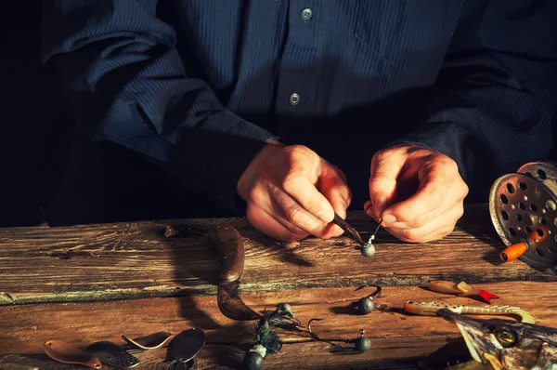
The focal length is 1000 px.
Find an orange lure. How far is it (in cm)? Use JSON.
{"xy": [460, 290], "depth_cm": 89.3}
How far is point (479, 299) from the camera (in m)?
0.895
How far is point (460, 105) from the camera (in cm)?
111.2
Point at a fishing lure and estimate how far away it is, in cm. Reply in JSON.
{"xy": [465, 310], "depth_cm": 86.9}
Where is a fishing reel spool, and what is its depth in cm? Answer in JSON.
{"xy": [527, 214], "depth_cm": 93.9}
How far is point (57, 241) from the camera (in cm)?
97.6
